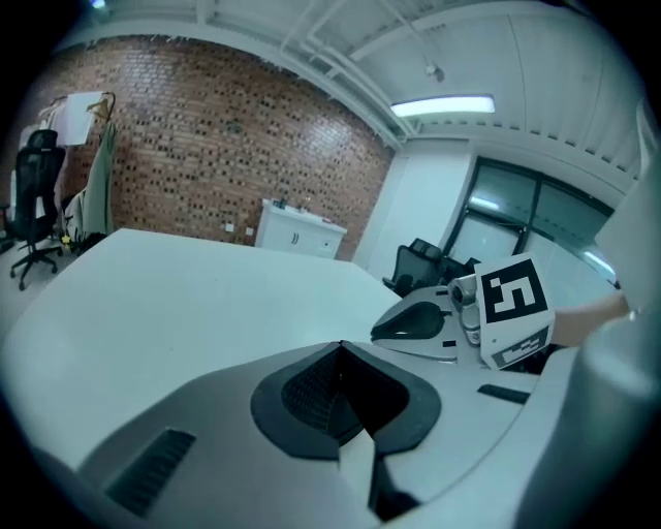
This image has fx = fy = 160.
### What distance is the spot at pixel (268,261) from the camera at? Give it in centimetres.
The camera is 38.0 cm from the spot at pixel (268,261).

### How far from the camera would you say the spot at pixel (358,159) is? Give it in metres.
Around 2.112 m.

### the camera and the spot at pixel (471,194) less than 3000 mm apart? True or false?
true

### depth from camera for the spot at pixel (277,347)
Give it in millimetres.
185 mm, roughly.

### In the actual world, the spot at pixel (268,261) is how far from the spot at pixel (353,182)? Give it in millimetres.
Approximately 2302 mm.

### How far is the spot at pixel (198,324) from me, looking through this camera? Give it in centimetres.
Approximately 15.6 cm.

